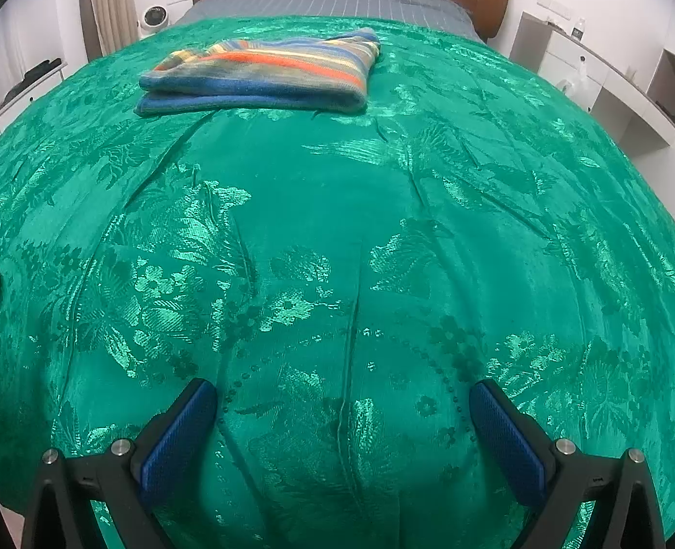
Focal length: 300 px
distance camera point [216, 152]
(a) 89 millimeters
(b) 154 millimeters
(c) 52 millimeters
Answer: (b)
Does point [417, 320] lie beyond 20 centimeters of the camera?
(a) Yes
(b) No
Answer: (b)
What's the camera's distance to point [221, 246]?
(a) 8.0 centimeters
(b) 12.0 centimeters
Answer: (b)
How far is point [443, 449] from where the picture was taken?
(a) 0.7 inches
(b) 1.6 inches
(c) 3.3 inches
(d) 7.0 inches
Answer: (c)
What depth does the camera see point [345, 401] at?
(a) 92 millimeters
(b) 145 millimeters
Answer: (a)
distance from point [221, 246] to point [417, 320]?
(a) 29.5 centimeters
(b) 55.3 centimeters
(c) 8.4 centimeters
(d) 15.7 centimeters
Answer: (c)
